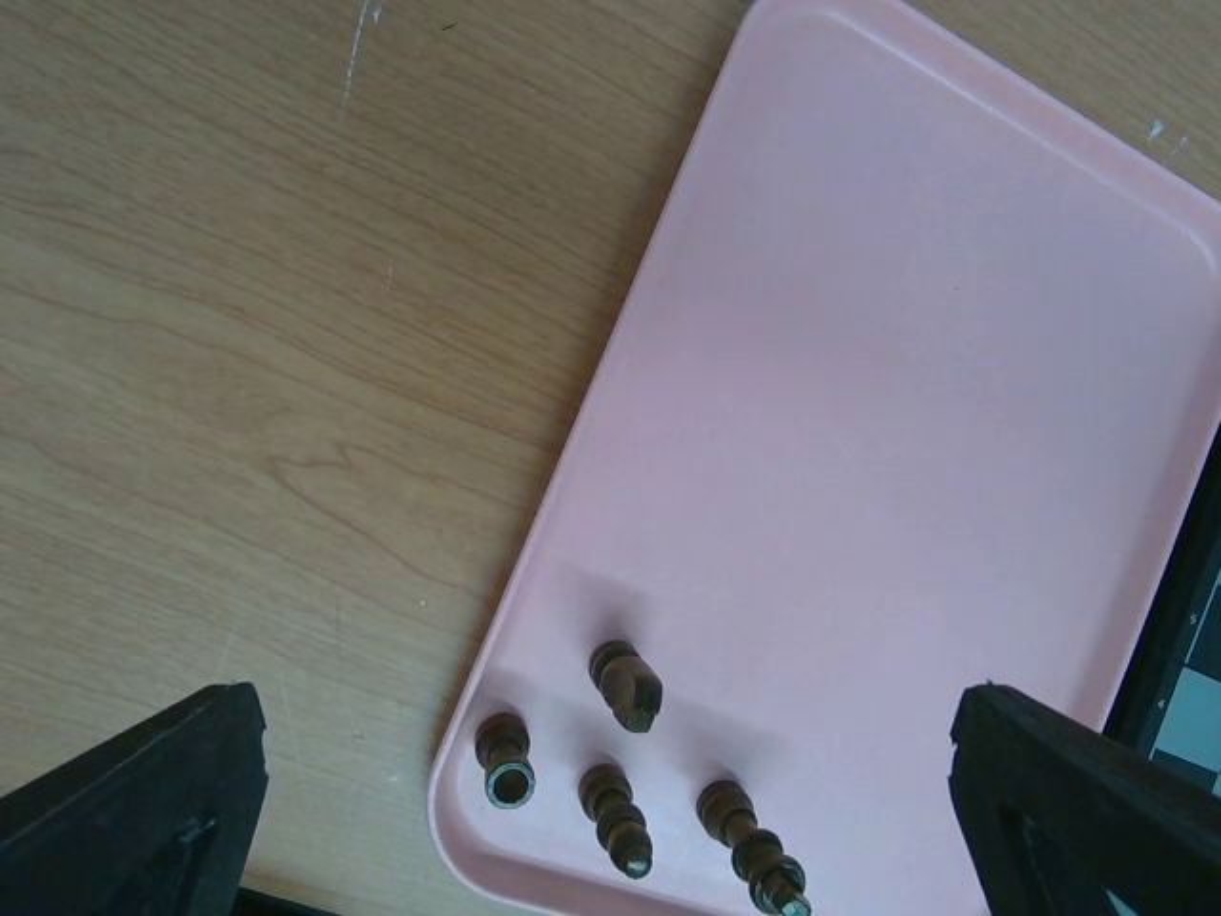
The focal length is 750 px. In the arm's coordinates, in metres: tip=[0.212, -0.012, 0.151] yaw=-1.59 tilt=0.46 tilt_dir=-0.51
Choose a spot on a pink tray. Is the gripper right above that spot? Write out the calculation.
Pink tray: pixel (884, 457)
Spot straight below the gripper: (507, 560)
Gap right in the picture ≈ 0.128 m
Gap up in the picture ≈ 0.031 m
Picture right, in the arm's axes = (cos(yaw), sin(yaw)) = (cos(-1.59), sin(-1.59)) = (-0.019, -1.000)
Picture up, in the arm's axes = (-sin(yaw), cos(yaw)) = (1.000, -0.019)
Move = gap right · picture right + gap up · picture up = 0.128 · (-0.019, -1.000) + 0.031 · (1.000, -0.019) = (0.029, -0.129) m
Target = tip + move = (0.212, -0.012) + (0.029, -0.129) = (0.241, -0.141) m
Distance to move = √(0.029² + (-0.129)²) = 0.132 m
Lined up (within 0.02 m)? 0.132 ≥ 0.02, so no
